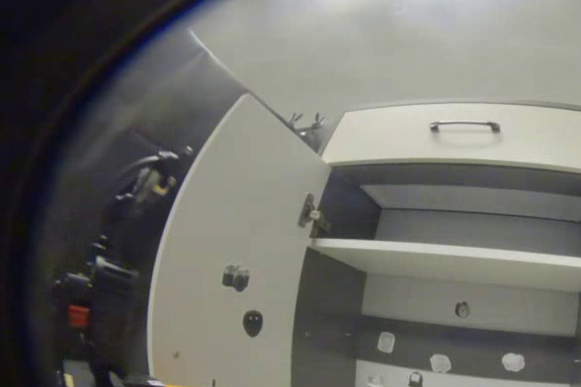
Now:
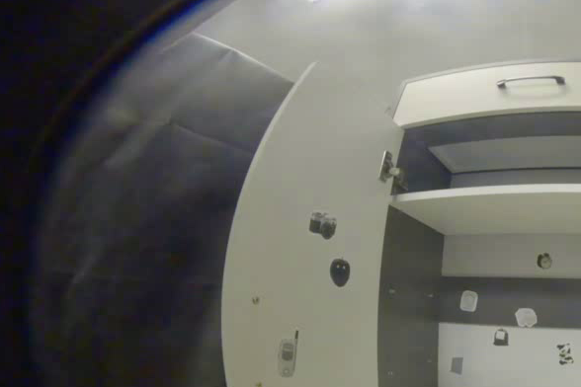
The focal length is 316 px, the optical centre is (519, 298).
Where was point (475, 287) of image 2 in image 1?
[393, 330]
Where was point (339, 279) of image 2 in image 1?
[252, 330]
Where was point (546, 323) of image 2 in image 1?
[460, 370]
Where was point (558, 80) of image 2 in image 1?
[494, 127]
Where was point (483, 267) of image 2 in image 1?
[402, 310]
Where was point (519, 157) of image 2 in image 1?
[448, 201]
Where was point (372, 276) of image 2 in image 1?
[285, 325]
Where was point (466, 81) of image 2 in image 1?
[402, 118]
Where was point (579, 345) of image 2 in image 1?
out of view
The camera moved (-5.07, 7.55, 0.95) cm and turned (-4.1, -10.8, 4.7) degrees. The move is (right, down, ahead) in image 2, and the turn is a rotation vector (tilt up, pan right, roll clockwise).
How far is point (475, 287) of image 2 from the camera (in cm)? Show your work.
Same point in image 1: (393, 330)
Lens distortion: too large to triangulate
Estimated depth ≈ 73.1 cm
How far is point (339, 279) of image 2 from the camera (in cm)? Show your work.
Same point in image 1: (252, 330)
Lens distortion: too large to triangulate
Estimated depth ≈ 35.3 cm
